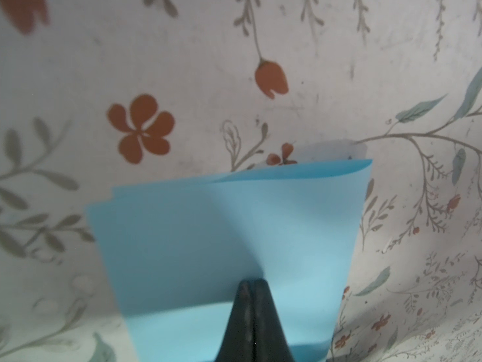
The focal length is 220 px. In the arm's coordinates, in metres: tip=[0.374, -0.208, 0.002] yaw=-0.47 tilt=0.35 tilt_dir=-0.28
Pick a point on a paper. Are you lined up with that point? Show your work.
Paper: pixel (231, 227)
Going straight down, the gripper lands at: (250, 287)
Error right in the image ≈ -0.008 m
Error up in the image ≈ 0.034 m
Image right, in the arm's axes = (cos(yaw), sin(yaw)) = (cos(-0.47), sin(-0.47)) = (0.892, -0.453)
Image up, in the arm's axes = (-sin(yaw), cos(yaw)) = (0.453, 0.892)
Move = error right * image right + error up * image up = -0.008 * (0.892, -0.453) + 0.034 * (0.453, 0.892) = (0.008, 0.034) m
Goal = tip + move = (0.374, -0.208) + (0.008, 0.034) = (0.382, -0.174) m
Distance to move = sqrt(0.008^2 + 0.034^2) = 0.035 m
Lined up (within 0.02 m)? 0.035 >= 0.02, so no
